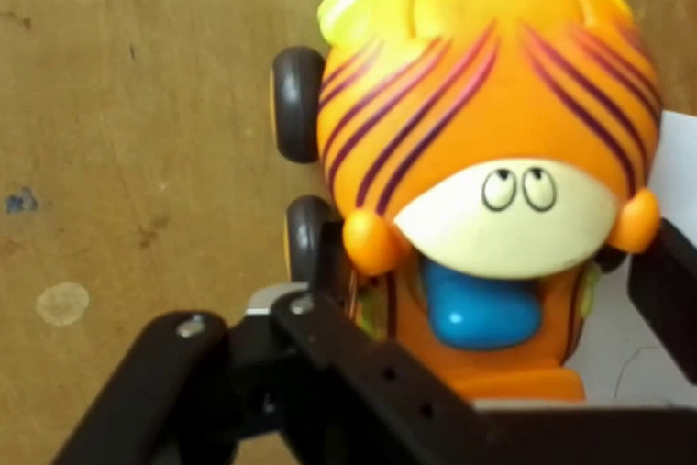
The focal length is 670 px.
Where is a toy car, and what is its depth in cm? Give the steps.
Position in the image: (472, 114)
Edges: (321, 166), (650, 166)
Span in the image = 650 - 321 = 329 px
True span ≈ 7.0 cm
Depth = focal length * true span / span in the image = 670 * 7.0 / 329 = 14.3 cm
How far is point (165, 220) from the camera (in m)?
0.198
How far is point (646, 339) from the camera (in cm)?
24.9
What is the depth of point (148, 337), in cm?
11.1
